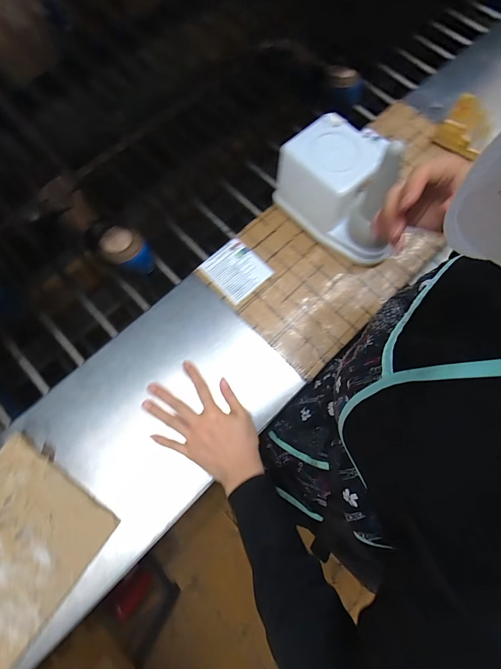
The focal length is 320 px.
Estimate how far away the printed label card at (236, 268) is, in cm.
47.3
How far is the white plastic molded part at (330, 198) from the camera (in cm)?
43.9
